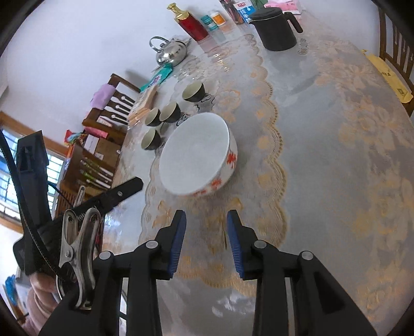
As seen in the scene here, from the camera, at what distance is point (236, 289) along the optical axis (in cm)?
17.3

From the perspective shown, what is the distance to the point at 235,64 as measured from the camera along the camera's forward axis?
34.2 centimetres

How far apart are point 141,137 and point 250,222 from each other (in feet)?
1.419

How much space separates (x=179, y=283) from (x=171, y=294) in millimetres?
33

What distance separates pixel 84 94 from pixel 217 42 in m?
1.373

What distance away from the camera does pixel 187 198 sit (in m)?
0.276

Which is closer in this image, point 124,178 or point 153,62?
point 124,178

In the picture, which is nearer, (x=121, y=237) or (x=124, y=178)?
(x=121, y=237)

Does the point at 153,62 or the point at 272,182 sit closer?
the point at 272,182

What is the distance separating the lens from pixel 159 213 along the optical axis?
307 millimetres

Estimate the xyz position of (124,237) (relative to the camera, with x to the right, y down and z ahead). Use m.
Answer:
(-0.223, 0.173, 0.359)

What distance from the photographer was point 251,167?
0.747 feet

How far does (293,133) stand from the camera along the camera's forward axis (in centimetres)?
20.4

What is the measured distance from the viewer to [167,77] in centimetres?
56.2

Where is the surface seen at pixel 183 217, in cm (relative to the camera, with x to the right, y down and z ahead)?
(-1.7, 3.1, 11.0)

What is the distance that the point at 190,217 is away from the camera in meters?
0.259

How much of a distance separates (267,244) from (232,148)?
0.135 meters
